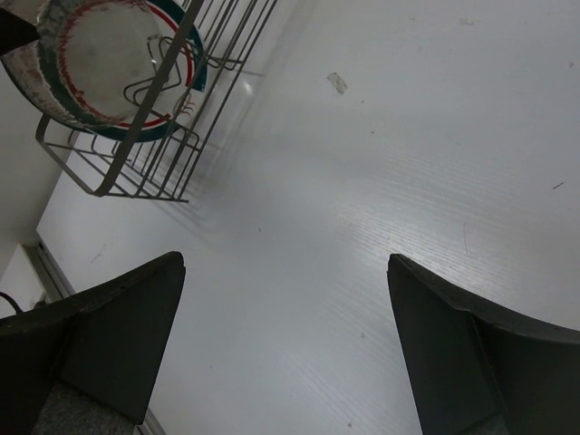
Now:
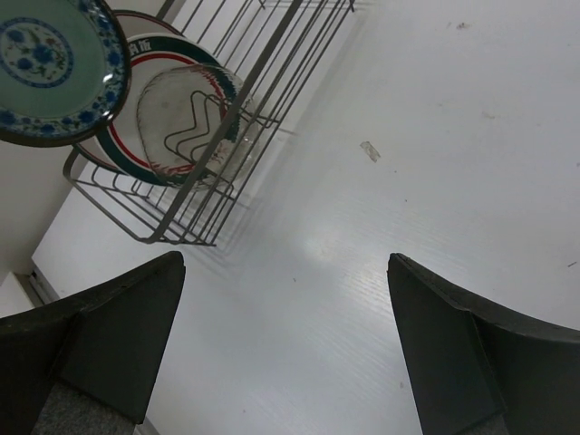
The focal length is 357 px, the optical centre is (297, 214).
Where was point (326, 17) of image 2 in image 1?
out of view
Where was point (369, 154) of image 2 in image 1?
[336, 86]
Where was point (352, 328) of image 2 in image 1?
[315, 277]
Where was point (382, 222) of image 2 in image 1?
[348, 159]
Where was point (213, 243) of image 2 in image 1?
[182, 198]
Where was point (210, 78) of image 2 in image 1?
[167, 20]
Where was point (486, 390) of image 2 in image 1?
on the gripper
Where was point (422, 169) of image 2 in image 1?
[392, 94]
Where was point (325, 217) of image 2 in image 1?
[291, 160]
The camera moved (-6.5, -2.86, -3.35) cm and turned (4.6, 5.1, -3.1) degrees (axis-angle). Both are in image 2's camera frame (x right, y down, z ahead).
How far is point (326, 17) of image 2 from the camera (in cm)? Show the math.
In image 1: out of view, so can't triangulate
Depth by eye ≈ 49.0 cm
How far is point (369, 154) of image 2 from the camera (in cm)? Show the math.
In image 1: (336, 86)
Lens distortion: small
Corrected for the turn = (336, 86) rotated by (-4.6, -5.1, 3.1) degrees = (309, 120)
Parallax in x = 309 - 369 = -60 px
Pixels from centre = 309 - 297 = 12 px
Depth = (focal length × move right - pixels from centre × move ahead) / parallax = (357 × (-6.5) - 12 × (-3.35)) / (-60) = (-2320.5 - (-40.2)) / (-60) = -2280.3 / (-60) = 38.0 cm
